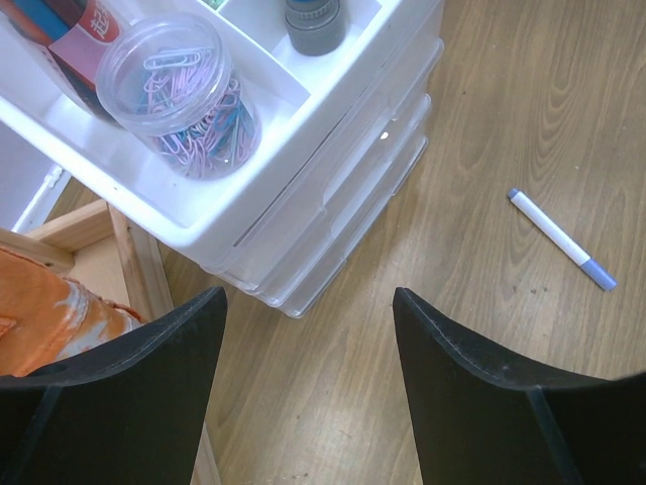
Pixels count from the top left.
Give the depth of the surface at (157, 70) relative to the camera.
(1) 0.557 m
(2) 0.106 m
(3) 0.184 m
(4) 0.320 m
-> 3
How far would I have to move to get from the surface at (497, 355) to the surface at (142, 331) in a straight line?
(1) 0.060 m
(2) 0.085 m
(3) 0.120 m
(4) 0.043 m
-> 2
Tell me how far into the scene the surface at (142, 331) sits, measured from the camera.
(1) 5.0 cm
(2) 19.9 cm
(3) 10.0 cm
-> 3
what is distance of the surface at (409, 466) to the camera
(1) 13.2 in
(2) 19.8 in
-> 1
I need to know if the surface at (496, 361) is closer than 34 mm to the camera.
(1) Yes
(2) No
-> 2
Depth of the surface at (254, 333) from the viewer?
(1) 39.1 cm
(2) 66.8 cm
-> 1
